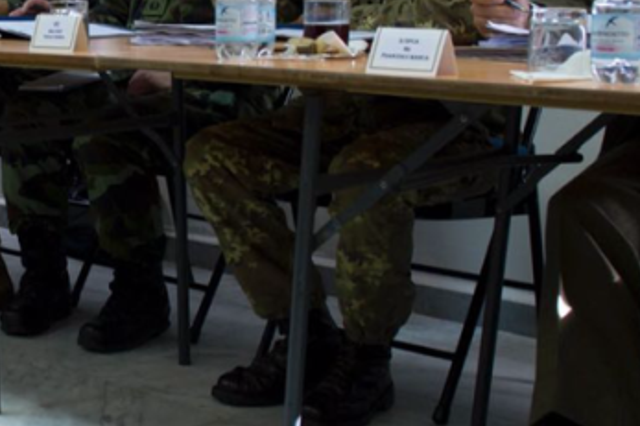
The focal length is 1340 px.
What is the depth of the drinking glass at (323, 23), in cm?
204.7
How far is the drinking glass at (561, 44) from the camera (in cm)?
166.3
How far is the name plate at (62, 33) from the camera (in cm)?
221.5
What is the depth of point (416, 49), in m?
1.666
